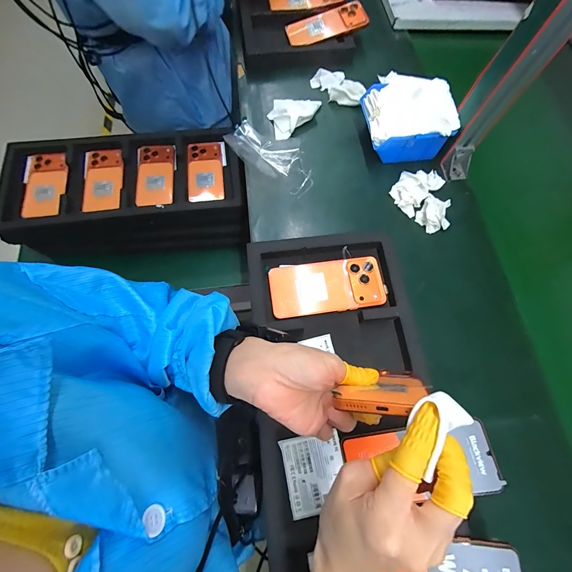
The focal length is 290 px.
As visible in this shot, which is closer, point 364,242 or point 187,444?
point 187,444

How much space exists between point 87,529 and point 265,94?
65.8 centimetres

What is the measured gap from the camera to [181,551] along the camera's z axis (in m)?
0.23

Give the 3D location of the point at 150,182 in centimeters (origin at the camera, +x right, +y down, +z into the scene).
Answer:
(-28.9, -22.2, 61.9)

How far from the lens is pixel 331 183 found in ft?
1.64

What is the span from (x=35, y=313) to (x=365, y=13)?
746 mm

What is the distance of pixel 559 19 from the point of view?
307 mm

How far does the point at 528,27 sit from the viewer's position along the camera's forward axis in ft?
1.09

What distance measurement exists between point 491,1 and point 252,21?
541mm

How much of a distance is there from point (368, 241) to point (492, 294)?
8.49 inches

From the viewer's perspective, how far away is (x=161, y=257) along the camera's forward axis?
68.2 cm

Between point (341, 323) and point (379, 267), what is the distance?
0.10 meters

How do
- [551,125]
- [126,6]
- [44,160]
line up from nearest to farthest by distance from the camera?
[126,6] < [44,160] < [551,125]

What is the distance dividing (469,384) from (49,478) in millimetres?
456

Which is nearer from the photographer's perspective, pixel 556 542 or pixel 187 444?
pixel 187 444

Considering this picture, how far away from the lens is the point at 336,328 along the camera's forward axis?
404 millimetres

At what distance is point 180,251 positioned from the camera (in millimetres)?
692

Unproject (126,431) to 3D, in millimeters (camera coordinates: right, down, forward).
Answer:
(-122, 111, 221)

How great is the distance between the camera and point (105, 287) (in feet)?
0.98

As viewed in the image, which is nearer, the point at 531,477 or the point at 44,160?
the point at 531,477

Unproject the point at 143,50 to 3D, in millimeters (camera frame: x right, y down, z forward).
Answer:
(-293, -483, 594)

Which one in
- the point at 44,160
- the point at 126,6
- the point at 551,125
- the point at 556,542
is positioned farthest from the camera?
the point at 551,125

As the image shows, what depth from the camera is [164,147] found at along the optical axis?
64.6 cm
